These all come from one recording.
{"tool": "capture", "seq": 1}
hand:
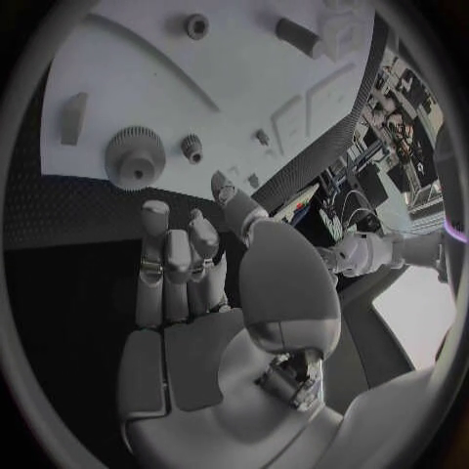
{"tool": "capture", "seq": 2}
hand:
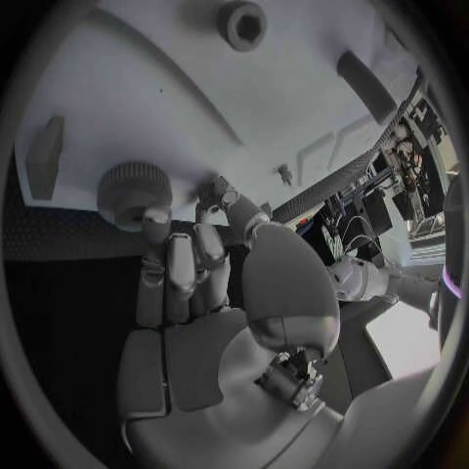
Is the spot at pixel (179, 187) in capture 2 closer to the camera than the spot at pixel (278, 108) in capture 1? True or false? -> True.
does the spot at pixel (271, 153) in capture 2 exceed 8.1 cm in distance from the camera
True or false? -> True.
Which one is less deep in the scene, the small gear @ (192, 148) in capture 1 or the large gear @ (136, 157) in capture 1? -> large gear
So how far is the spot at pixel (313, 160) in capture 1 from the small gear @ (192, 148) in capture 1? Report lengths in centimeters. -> 41.7
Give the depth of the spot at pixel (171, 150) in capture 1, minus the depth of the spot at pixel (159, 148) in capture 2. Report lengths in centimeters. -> 5.3
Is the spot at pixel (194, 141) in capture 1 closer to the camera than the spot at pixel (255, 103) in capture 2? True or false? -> False.
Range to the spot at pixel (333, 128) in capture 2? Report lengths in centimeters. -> 10.1
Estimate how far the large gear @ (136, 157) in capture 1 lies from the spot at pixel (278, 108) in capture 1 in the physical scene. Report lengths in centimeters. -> 17.3
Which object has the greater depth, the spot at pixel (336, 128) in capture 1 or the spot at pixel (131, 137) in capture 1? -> spot at pixel (336, 128) in capture 1
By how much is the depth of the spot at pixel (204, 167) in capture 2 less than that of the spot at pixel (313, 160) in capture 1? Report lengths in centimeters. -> 26.0
